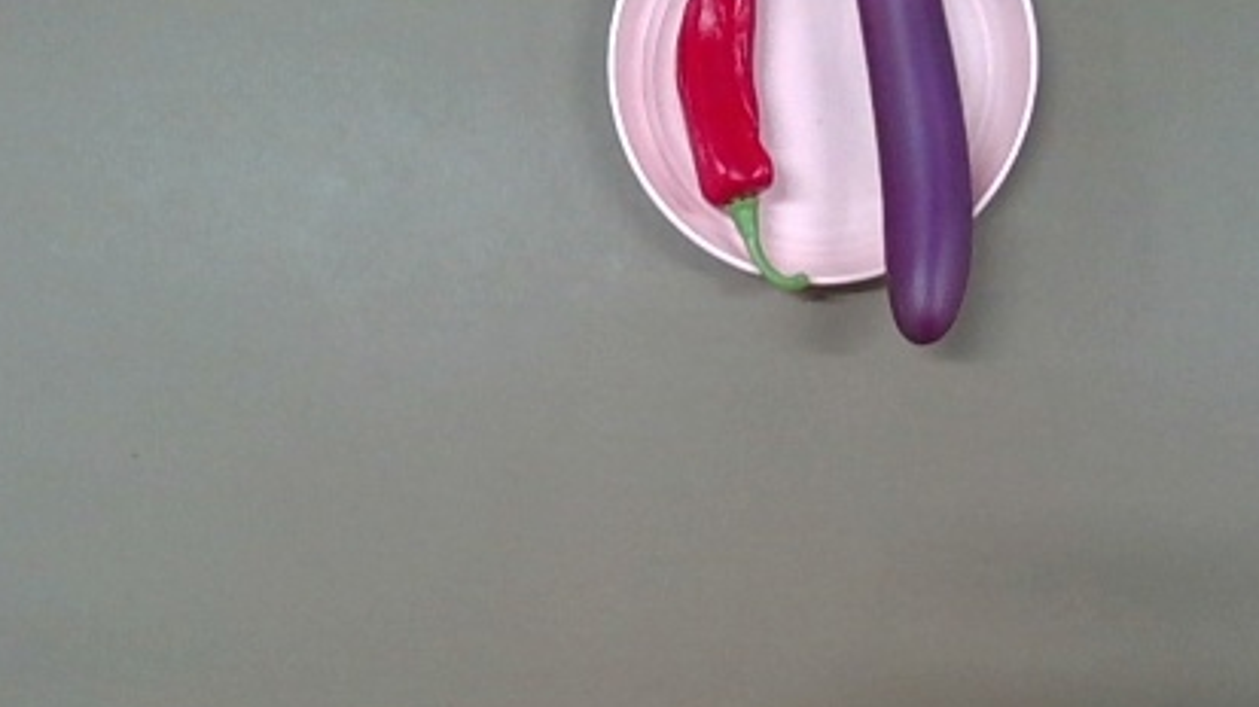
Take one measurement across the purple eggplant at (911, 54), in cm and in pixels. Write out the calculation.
Real size ~ 3.6 cm
Endpoints: (868, 60), (953, 50)
Apparent size = sqrt((953 - 868)**2 + (60 - 50)**2) = 86 px
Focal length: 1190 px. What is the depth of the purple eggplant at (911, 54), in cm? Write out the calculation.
Depth = focal length * real size / apparent size = 1190 * 3.6 / 86 = 49.8 cm
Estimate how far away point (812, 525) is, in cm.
59.6
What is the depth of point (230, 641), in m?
0.607
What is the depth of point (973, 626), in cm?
60.2
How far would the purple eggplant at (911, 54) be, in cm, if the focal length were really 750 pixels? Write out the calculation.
Depth = focal length * real size / apparent size = 750 * 3.6 / 86 = 31.4 cm
